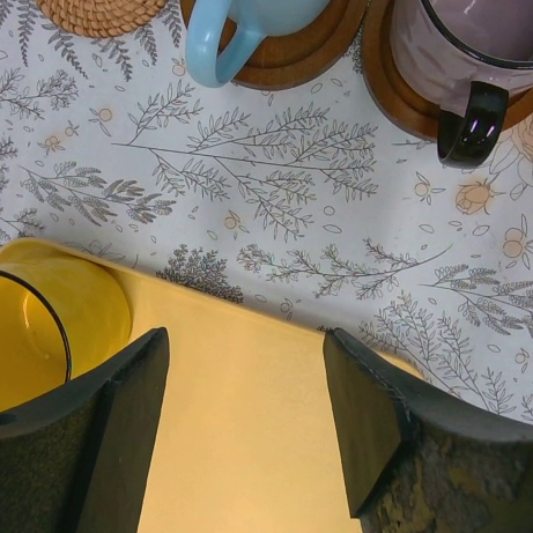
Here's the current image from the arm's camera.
<question>Please report the left/right offset of the coaster located at (291, 60) from the gripper. (Unit: millimetres)</question>
<answer>25 right</answer>
<question>Does the blue handle lie closer than 200 millimetres to the tips of the claw? (Y/N)</question>
<answer>Y</answer>
